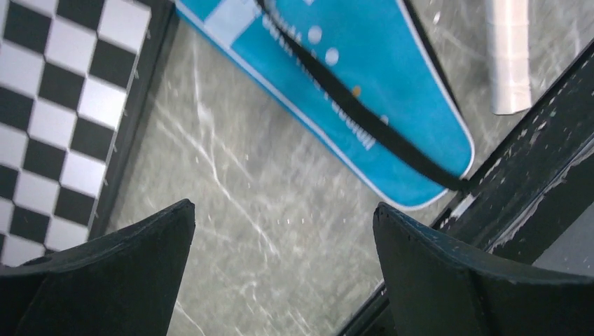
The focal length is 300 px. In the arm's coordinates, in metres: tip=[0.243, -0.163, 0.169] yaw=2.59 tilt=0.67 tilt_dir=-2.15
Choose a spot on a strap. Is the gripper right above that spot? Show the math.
Strap: at (363, 117)
Going straight down, the gripper lands at: (287, 153)
Gap right in the picture ≈ 0.072 m
Gap up in the picture ≈ 0.037 m
Picture right, in the arm's axes = (cos(yaw), sin(yaw)) = (cos(2.59), sin(2.59)) = (-0.852, 0.524)
Picture up, in the arm's axes = (-sin(yaw), cos(yaw)) = (-0.524, -0.852)
Move = gap right × picture right + gap up × picture up = 0.072 × (-0.852, 0.524) + 0.037 × (-0.524, -0.852) = (-0.081, 0.006) m
Goal = tip + move = (0.243, -0.163) + (-0.081, 0.006) = (0.162, -0.157) m
Length of the move = √((-0.081)² + 0.006²) = 0.081 m
Lined up (within 0.02 m)? 0.081 ≥ 0.02, so no
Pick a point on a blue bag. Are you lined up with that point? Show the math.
Blue bag: at (359, 35)
Going straight down, the gripper lands at: (287, 153)
Gap right in the picture ≈ 0.064 m
Gap up in the picture ≈ 0.110 m
Picture right, in the arm's axes = (cos(yaw), sin(yaw)) = (cos(2.59), sin(2.59)) = (-0.852, 0.524)
Picture up, in the arm's axes = (-sin(yaw), cos(yaw)) = (-0.524, -0.852)
Move = gap right × picture right + gap up × picture up = 0.064 × (-0.852, 0.524) + 0.110 × (-0.524, -0.852) = (-0.112, -0.060) m
Goal = tip + move = (0.243, -0.163) + (-0.112, -0.060) = (0.131, -0.223) m
Length of the move = √((-0.112)² + (-0.060)²) = 0.127 m
Lined up (within 0.02 m)? 0.127 ≥ 0.02, so no
